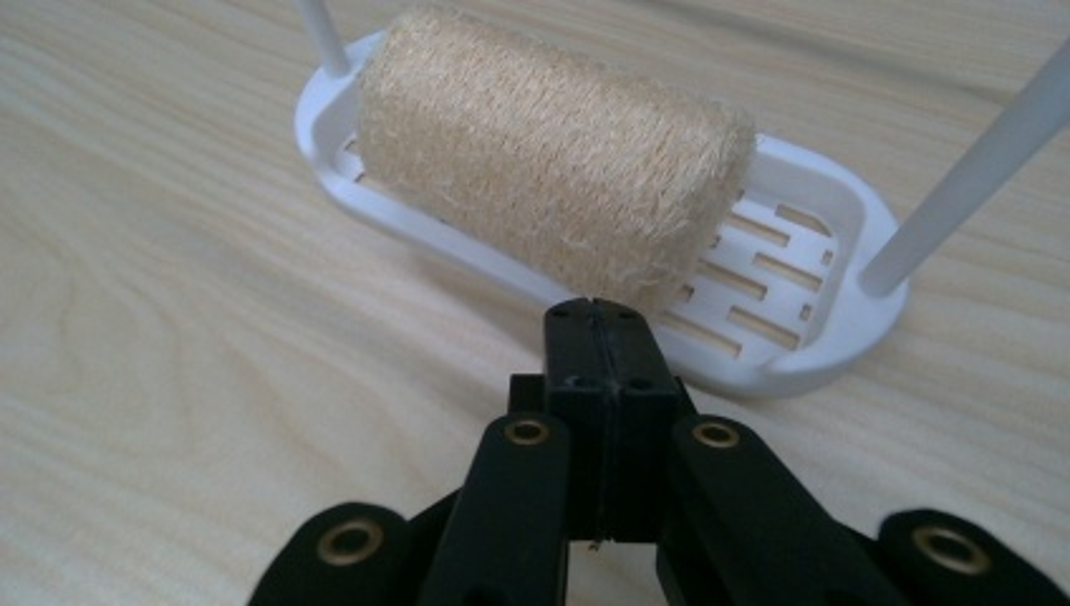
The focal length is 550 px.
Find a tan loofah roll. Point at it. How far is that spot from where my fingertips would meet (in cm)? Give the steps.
Where the fingertips would meet: at (577, 345), depth ≈ 11.2 cm
Tan loofah roll: at (574, 160), depth ≈ 10.4 cm
Forward = object depth - fingertip depth = 10.4 - 11.2 = -0.8 cm
Right of the fingertips ≈ -0.1 cm
Down from the fingertips ≈ -3.6 cm
Distance = √(forward² + right² + down²) = √((-0.8)² + (-0.1)² + (-3.6)²) = 3.7 cm
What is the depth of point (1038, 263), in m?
0.138
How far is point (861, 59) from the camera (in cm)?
17.6
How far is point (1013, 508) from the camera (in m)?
0.113
